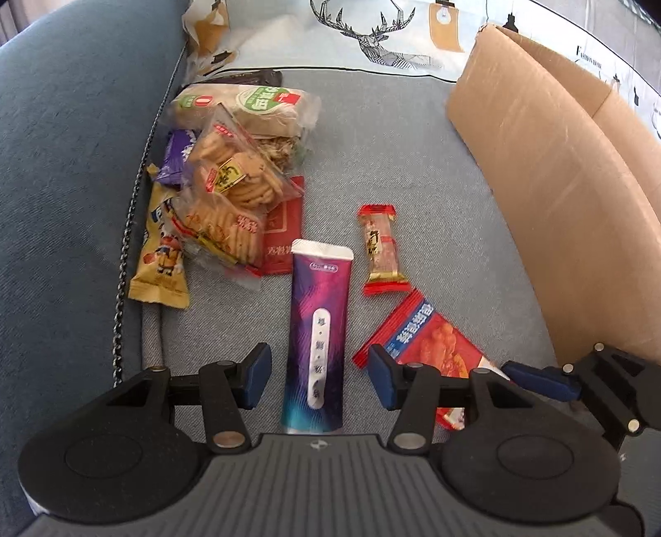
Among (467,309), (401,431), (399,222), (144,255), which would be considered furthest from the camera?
(399,222)

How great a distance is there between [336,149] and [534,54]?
0.269m

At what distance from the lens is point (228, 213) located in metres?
0.161

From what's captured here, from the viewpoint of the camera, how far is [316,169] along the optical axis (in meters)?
0.238

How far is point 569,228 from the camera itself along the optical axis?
6.55 inches

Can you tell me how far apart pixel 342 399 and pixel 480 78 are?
1.010 ft

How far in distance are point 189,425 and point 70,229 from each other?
4.71 inches

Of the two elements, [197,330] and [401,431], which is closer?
[401,431]

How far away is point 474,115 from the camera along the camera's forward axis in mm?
253

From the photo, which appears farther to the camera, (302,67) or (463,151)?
(302,67)

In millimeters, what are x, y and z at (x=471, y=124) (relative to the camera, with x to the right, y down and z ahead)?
(155, -156, 261)

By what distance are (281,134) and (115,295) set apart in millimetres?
156

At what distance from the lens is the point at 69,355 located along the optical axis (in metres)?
0.090

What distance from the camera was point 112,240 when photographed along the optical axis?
5.60 inches

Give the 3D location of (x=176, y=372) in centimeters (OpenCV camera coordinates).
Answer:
(-8.5, 5.7, 16.1)

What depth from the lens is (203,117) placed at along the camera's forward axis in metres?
0.202

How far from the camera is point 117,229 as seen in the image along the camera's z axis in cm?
15.0

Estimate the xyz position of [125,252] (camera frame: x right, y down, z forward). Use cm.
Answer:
(-11.7, -1.4, 15.6)

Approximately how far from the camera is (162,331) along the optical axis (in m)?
0.170

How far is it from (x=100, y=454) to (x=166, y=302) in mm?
128

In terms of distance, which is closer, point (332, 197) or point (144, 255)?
point (144, 255)

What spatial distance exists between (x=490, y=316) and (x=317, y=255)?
0.431ft

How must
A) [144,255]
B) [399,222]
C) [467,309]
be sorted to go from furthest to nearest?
[399,222]
[467,309]
[144,255]
